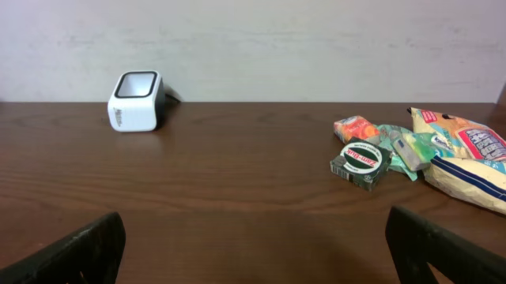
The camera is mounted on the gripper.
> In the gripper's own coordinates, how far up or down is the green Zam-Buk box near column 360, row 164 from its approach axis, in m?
0.11 m down
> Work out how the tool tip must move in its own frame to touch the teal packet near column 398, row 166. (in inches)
9 in to the right, 5 in down, 10 in forward
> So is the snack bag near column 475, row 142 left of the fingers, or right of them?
right
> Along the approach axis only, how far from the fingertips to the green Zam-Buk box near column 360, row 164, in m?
0.24 m
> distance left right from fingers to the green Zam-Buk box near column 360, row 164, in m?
0.15 m to the right
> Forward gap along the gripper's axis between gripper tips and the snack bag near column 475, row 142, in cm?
27 cm
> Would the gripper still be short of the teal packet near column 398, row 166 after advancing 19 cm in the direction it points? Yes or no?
yes
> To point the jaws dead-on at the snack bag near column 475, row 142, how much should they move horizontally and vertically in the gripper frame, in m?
0.33 m to the right, 0.09 m down
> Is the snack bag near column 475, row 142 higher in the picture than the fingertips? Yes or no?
yes
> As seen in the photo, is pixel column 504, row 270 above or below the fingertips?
below
